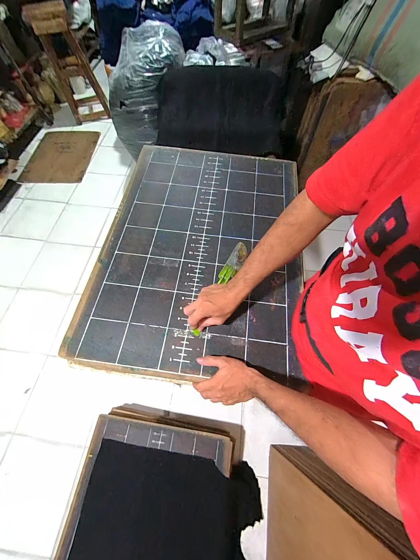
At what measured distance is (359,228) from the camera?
0.282 meters

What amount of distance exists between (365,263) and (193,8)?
2344mm

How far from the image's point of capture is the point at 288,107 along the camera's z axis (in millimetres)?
1402

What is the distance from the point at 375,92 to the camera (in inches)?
42.66

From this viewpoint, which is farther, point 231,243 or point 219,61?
point 219,61

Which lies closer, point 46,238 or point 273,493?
point 273,493

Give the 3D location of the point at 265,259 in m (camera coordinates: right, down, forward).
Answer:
(0.109, -0.040, 0.403)

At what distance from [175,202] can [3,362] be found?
4.956ft

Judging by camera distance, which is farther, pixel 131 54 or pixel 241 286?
pixel 131 54

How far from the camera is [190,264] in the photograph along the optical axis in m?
0.589

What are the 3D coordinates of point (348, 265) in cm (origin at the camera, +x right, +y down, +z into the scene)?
(22.1, -2.3, 32.4)

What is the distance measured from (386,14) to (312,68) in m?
0.344

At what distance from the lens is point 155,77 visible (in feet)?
4.148

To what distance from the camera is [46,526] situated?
0.946 metres

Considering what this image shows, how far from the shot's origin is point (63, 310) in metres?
1.389

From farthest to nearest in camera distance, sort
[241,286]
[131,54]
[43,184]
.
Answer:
[43,184] > [131,54] > [241,286]

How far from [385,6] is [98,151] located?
223.0cm

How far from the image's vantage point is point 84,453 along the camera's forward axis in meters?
1.035

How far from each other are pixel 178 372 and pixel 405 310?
42.5cm

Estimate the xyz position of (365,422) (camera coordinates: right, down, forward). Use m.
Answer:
(0.208, 0.190, 0.272)

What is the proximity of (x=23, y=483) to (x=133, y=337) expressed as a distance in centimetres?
125.9

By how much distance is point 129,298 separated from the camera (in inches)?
21.43

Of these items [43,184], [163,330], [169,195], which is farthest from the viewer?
[43,184]
